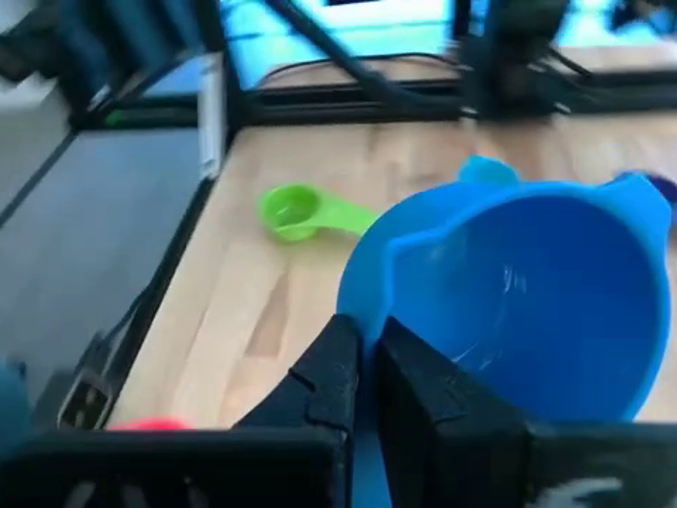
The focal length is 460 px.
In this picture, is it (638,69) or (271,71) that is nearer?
(638,69)

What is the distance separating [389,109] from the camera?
2.010ft

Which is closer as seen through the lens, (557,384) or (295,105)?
(557,384)

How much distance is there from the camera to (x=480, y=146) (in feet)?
1.857

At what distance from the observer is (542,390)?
137mm

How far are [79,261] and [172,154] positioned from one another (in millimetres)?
206

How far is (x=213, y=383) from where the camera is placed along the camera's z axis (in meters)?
0.386

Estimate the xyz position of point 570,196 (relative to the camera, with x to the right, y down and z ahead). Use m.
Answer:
(0.056, -0.014, 0.114)

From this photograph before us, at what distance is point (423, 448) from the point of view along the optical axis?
64 mm

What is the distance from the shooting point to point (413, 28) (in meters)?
0.779

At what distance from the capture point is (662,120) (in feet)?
1.840

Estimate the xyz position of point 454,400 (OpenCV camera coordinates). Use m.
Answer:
(0.017, 0.021, 0.067)

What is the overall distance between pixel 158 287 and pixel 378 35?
578 millimetres

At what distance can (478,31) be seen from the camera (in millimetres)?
550

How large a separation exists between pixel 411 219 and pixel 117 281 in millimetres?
456

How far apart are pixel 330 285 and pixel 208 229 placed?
0.170m

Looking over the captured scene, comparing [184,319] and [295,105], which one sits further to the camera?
[295,105]

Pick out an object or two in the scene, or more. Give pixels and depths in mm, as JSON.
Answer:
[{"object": "blue cup", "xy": [522, 305], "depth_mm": 147}]
